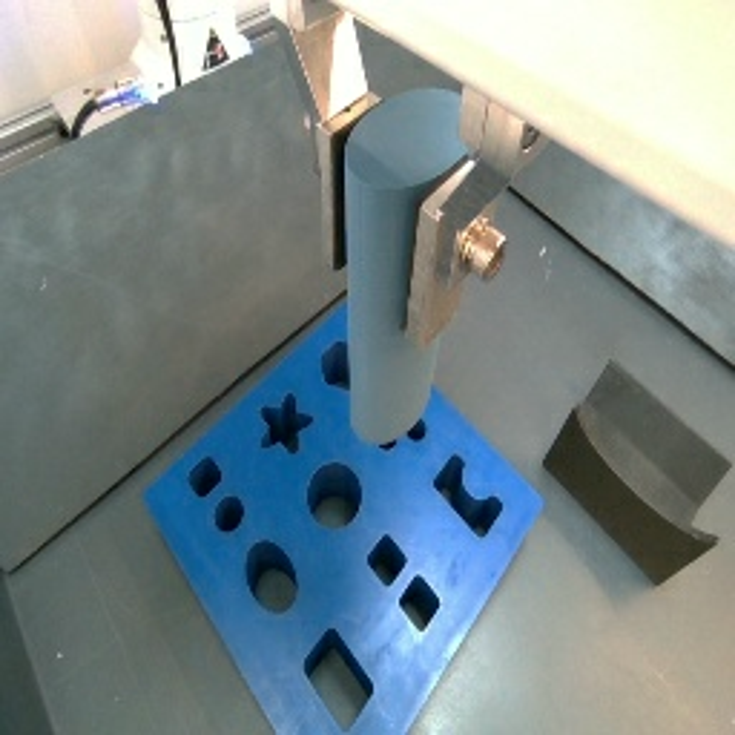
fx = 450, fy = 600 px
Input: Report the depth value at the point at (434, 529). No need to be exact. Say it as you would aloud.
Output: thirty-five centimetres
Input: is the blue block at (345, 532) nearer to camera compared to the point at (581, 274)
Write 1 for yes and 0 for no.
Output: 1
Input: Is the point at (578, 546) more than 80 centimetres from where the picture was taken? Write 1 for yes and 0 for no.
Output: 0
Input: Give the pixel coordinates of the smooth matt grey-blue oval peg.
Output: (391, 274)
